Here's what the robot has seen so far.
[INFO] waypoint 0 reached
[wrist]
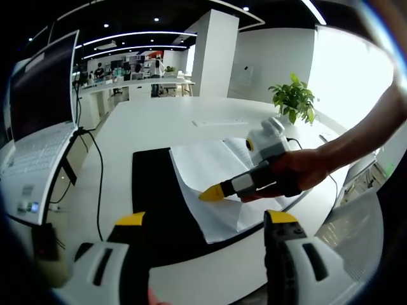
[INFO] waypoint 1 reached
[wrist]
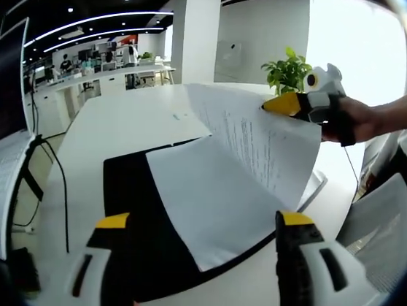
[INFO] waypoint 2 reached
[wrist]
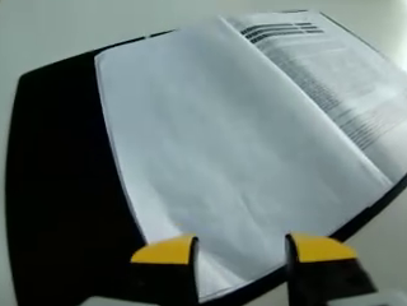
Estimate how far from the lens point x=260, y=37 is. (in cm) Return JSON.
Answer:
{"estimate_cm": 30.5}
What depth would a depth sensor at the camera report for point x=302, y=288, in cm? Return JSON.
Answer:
{"estimate_cm": 7.4}
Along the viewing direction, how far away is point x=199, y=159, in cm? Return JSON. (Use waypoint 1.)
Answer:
{"estimate_cm": 35.3}
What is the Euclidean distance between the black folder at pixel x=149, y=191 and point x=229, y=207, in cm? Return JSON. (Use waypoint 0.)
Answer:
{"estimate_cm": 17.5}
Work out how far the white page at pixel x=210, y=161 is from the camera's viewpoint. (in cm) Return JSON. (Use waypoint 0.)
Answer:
{"estimate_cm": 37.0}
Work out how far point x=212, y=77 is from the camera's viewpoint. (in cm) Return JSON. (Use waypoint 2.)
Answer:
{"estimate_cm": 26.7}
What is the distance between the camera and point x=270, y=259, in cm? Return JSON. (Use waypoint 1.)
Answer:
{"estimate_cm": 17.4}
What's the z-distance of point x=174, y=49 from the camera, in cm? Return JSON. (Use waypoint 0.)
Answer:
{"estimate_cm": 528.3}
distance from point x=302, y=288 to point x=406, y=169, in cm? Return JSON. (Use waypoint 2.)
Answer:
{"estimate_cm": 18.5}
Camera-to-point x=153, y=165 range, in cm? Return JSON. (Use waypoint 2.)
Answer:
{"estimate_cm": 20.7}
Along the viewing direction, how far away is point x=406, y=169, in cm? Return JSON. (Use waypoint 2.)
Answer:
{"estimate_cm": 18.6}
